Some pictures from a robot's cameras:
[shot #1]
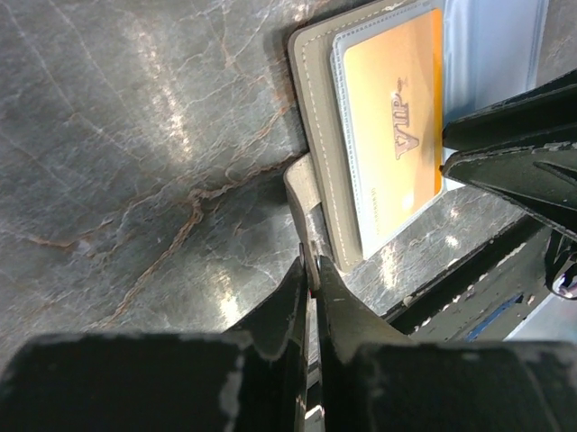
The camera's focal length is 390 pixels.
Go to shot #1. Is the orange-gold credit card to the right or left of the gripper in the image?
right
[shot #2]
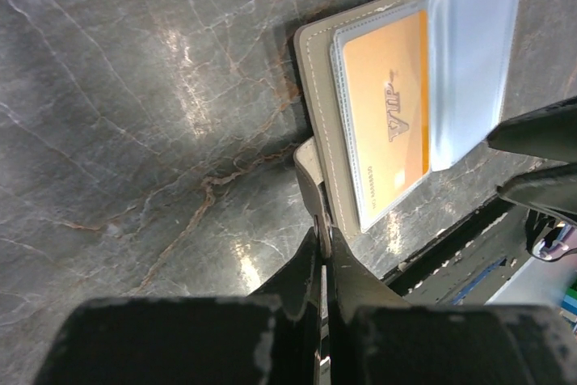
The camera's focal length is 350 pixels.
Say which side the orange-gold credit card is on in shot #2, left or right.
right
